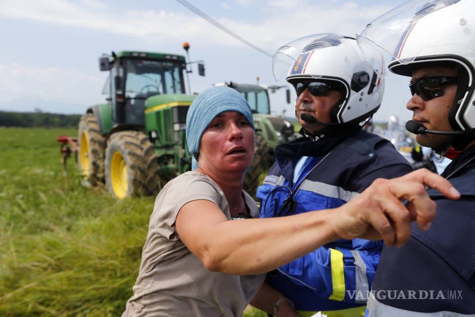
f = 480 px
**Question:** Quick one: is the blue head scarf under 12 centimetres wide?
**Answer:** nope

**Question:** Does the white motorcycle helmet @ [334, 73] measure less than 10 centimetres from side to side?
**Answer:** nope

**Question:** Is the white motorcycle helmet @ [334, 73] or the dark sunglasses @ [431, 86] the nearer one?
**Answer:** the dark sunglasses

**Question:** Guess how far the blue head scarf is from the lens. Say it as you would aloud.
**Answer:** one hundred twenty centimetres

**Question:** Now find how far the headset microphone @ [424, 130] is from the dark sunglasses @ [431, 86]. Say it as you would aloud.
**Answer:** ten centimetres

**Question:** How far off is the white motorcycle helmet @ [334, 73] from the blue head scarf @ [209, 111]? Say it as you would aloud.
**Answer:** fifty-two centimetres

